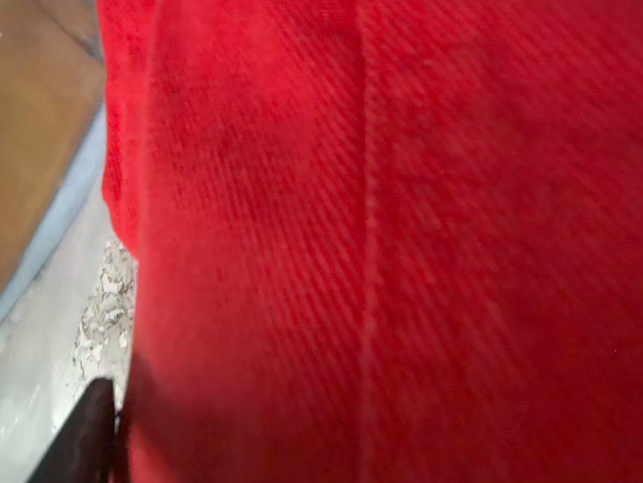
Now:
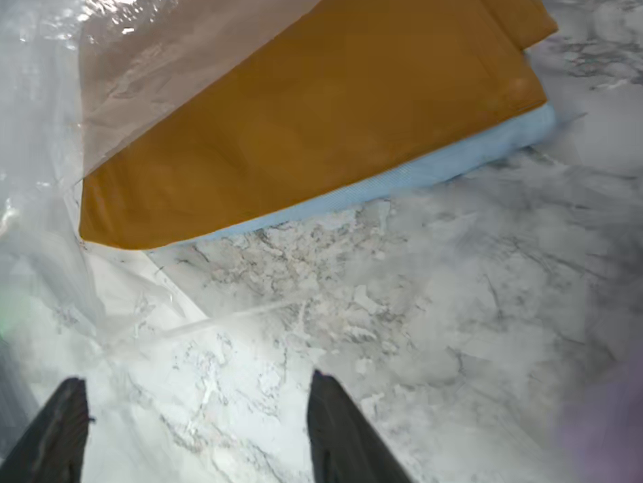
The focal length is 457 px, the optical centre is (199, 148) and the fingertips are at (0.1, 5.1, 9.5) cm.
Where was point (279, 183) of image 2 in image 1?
[4, 238]
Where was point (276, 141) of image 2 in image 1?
out of view
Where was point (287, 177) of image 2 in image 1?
[7, 230]
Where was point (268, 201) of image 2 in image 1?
[4, 257]
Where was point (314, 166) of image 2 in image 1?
[16, 210]
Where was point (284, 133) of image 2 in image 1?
out of view
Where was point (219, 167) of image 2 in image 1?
out of view
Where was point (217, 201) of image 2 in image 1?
out of view
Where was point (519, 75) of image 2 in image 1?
[86, 65]
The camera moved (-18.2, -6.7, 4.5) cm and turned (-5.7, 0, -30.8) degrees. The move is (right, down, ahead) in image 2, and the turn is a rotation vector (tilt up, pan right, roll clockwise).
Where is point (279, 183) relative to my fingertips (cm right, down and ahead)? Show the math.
Match in image 1: (4, 238)
Lens distortion: small
Without the rotation = (4, 238) rotated by (5.7, 0, 30.8) degrees = (-2, 82)
Disparity in x = -2 - 279 = -281 px
Pixels from centre = -2 - 199 = -201 px
Depth = (focal length × move right - pixels from centre × move ahead) / disparity = (457 × (-18.2) - (-201) × 4.5) / (-281) = (-8317.4 - (-904.5)) / (-281) = -7412.9 / (-281) = 26.4 cm
Right of the camera = (x - centre x) × depth / focal length = (279 - 199) × 26.4 / 457 = 4.6 cm
Down from the camera = (y - centre y) × depth / focal length = (183 - 148) × 26.4 / 457 = 2.0 cm
From the fingertips = (right, down, depth) - fingertips = (4.6, 2.0, 26.4) - (0.1, 5.1, 9.5) = (4.5, -3.1, 16.9) cm
If I closed now, would that point be between the fingertips? no
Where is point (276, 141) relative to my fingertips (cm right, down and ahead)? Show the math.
Match in image 1: out of view, so can't triangulate
Estimated depth ≈ 27.3 cm
Right of the camera = (x - centre x) × depth / focal length = (276 - 199) × 27.3 / 457 = 4.6 cm
Down from the camera = (y - centre y) × depth / focal length = (141 - 148) × 27.3 / 457 = -0.4 cm
From the fingertips = (right, down, depth) - fingertips = (4.6, -0.4, 27.3) - (0.1, 5.1, 9.5) = (4.5, -5.5, 17.8) cm
If I closed now, would that point be between the fingertips? no
